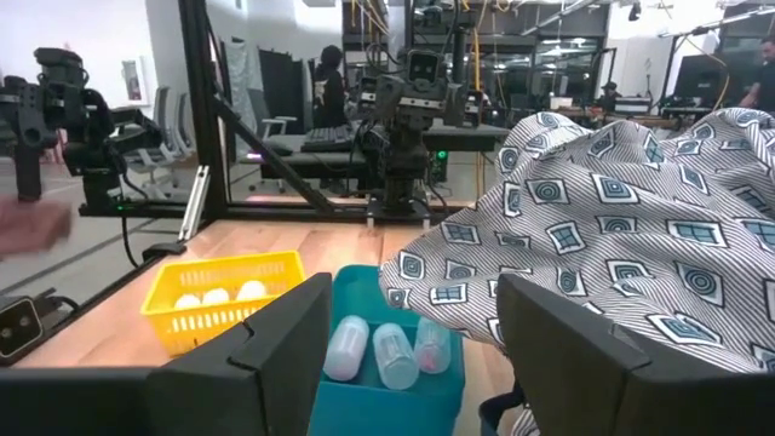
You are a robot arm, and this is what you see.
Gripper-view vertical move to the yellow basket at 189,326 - down
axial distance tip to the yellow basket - 8.6 inches
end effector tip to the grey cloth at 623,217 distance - 5.8 inches
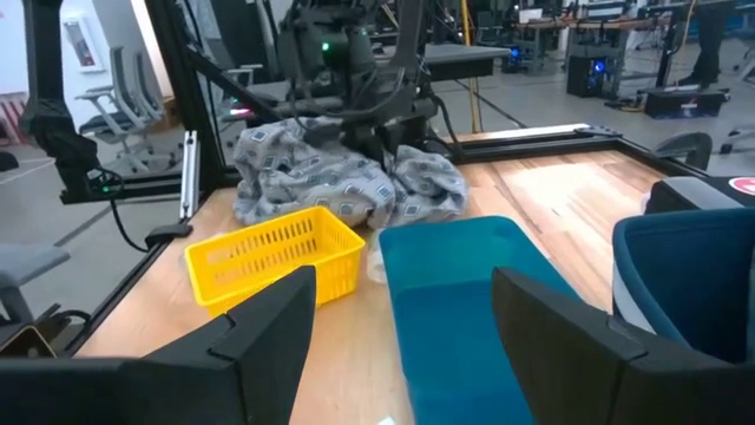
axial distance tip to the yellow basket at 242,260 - 10.3 inches
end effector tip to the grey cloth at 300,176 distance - 15.7 inches
